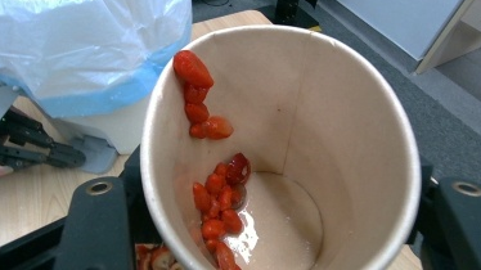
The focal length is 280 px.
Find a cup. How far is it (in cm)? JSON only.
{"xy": [342, 109], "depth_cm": 10.2}
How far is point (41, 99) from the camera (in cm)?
25.1
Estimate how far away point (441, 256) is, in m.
0.065
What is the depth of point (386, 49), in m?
1.541
